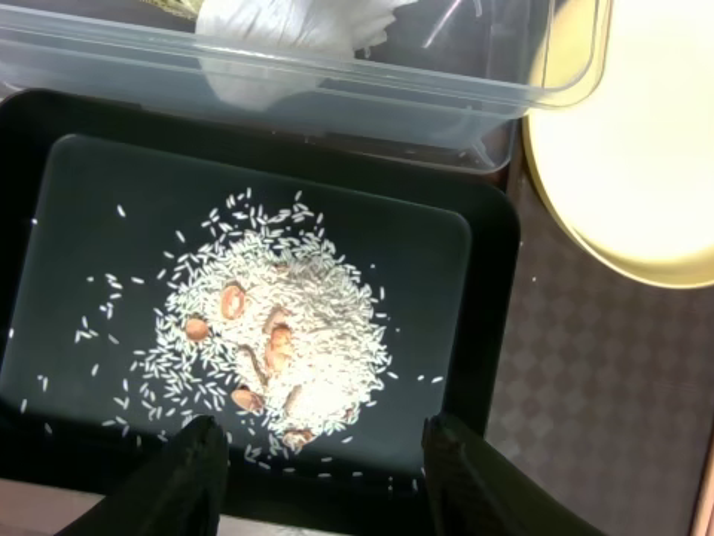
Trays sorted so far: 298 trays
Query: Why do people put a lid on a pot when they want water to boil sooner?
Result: A lid traps heat and steam, so the water warms up faster.
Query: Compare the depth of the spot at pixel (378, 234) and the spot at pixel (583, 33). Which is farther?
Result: spot at pixel (378, 234)
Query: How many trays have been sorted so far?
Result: So far, 298 trays have been sorted.
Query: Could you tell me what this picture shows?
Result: A black gripper reaches over a dark tray with a pile of white rice-like grains and some orange-brown pieces, with a clear plastic container and a round pale yellow dish nearby.
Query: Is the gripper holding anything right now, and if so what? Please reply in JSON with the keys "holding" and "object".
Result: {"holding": false, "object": null}
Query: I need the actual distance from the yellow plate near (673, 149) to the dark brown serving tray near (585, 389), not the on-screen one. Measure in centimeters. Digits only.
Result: 15.5
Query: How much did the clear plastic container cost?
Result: Can't tell from the photo.
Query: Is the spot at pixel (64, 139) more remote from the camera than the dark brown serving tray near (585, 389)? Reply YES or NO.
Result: NO
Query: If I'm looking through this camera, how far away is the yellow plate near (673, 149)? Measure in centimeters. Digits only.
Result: 30.8
